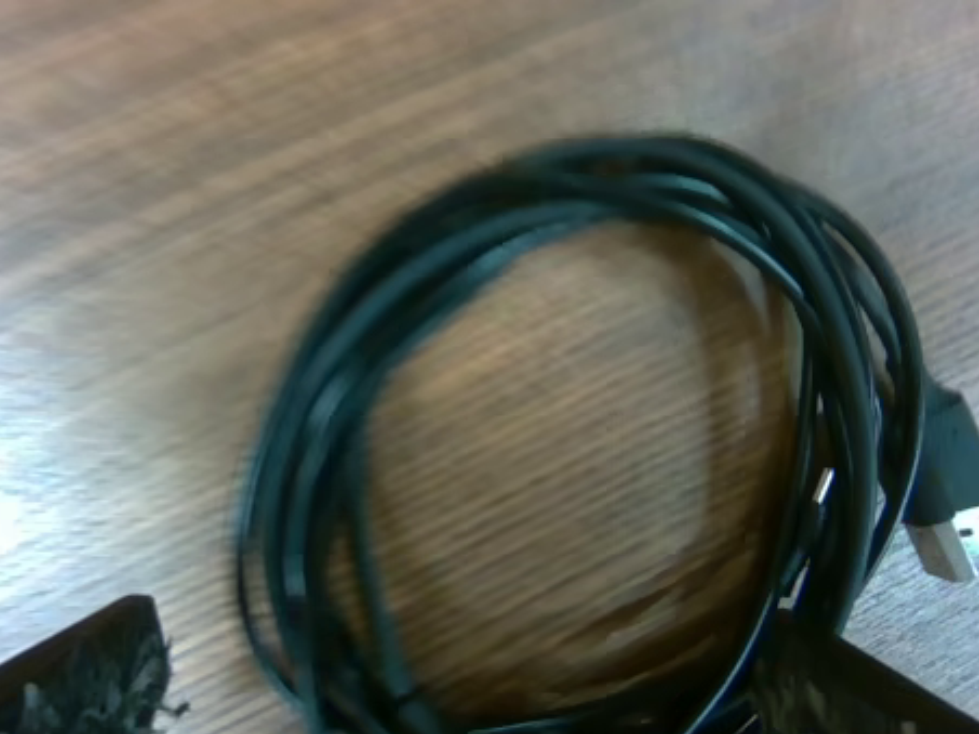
Still short of the plug after the jaws advance 8 centimeters straight ahead? Yes or no? No.
distance left right from fingers to the plug (centimeters)? 10.0 right
